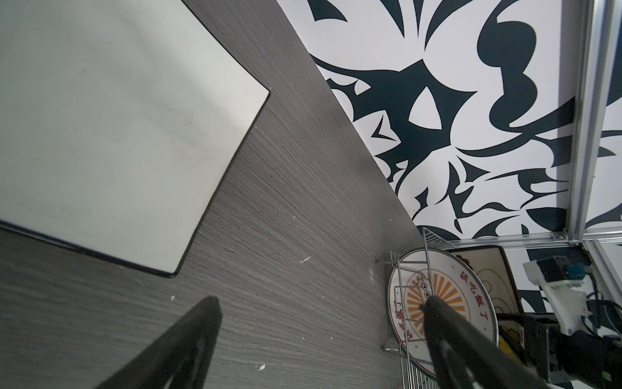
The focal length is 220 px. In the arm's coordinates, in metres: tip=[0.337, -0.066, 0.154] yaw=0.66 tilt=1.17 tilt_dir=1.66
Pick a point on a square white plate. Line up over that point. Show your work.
Square white plate: pixel (117, 134)
Where the gripper would land: (175, 302)
Offset right in the image ≈ -0.069 m
Offset up in the image ≈ 0.105 m
Image right, in the arm's axes = (cos(yaw), sin(yaw)) = (cos(0.66), sin(0.66)) = (0.790, 0.613)
Image up, in the arm's axes = (-sin(yaw), cos(yaw)) = (-0.613, 0.790)
Move = offset right * image right + offset up * image up = -0.069 * (0.790, 0.613) + 0.105 * (-0.613, 0.790) = (-0.119, 0.041) m
New position = tip + move = (0.337, -0.066) + (-0.119, 0.041) = (0.218, -0.025) m
Length of the move = sqrt((-0.119)^2 + 0.041^2) = 0.126 m
Lined up before the move (within 0.02 m)? 0.126 >= 0.02, so no
